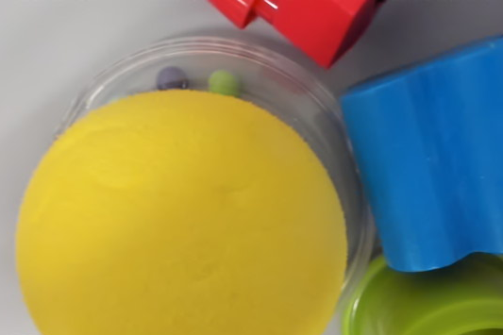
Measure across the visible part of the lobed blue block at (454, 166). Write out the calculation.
True span ≈ 3.9 cm
Endpoints: (431, 60), (474, 251)
Span in the image = √((474 - 431)² + (251 - 60)²) = 196 px
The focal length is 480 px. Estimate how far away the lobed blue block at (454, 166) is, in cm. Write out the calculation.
Depth = focal length · true span / span in the image = 480 · 3.9 / 196 = 9.6 cm
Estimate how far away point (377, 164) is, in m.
0.095
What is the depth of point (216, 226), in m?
0.070
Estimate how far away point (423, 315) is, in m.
0.108
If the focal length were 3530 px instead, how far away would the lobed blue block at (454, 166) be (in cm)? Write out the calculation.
Depth = focal length · true span / span in the image = 3530 · 3.9 / 196 = 70.2 cm
